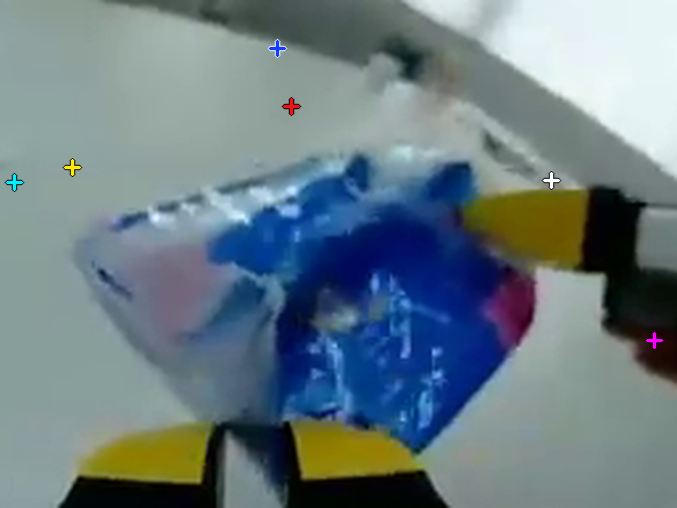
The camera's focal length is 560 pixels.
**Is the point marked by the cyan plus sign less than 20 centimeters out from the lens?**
No

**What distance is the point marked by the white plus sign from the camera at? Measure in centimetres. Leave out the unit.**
133.0

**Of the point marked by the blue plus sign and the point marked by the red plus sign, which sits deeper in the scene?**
point marked by the blue plus sign

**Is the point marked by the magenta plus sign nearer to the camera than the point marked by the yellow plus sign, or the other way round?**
point marked by the magenta plus sign

